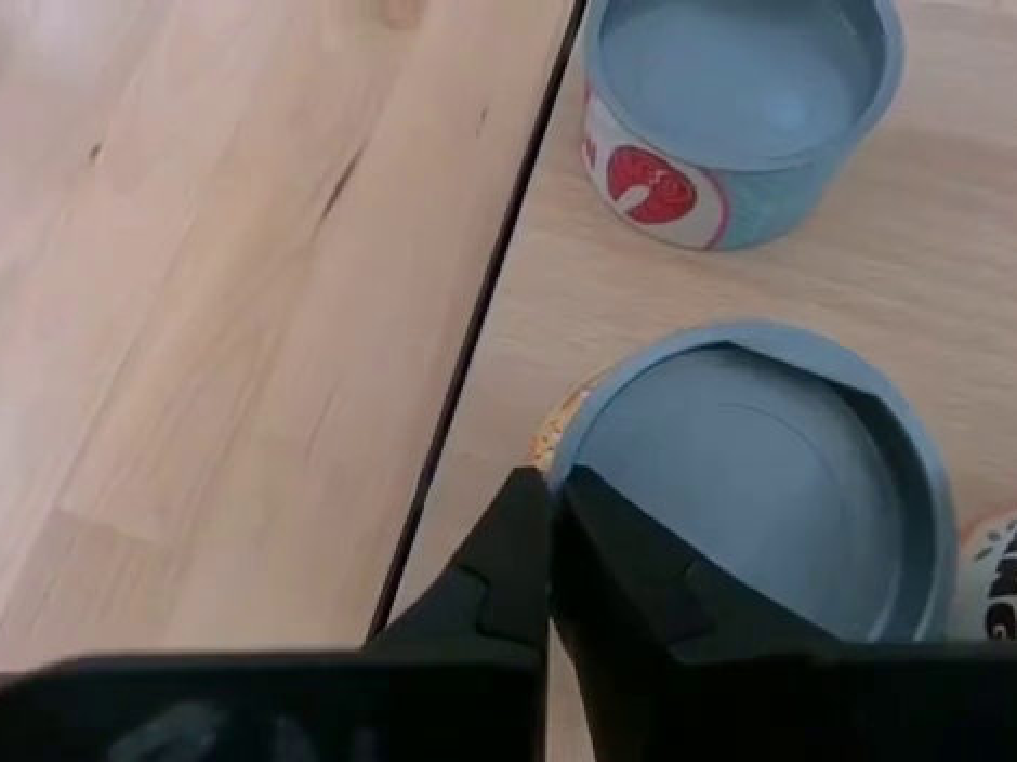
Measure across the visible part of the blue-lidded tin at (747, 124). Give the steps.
Actual size ≈ 5.9 cm
Opposite edges: (585, 124), (873, 124)
Size in pixels = 873 − 585 = 288 px
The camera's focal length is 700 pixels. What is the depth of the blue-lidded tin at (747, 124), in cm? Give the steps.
Depth = focal length × actual size ÷ size in pixels = 700 × 5.9 ÷ 288 = 14.3 cm
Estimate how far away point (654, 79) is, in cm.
15.4
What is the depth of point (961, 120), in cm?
17.3
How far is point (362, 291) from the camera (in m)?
0.212
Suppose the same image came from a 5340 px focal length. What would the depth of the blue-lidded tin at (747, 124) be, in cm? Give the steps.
Depth = focal length × actual size ÷ size in pixels = 5340 × 5.9 ÷ 288 = 109.4 cm
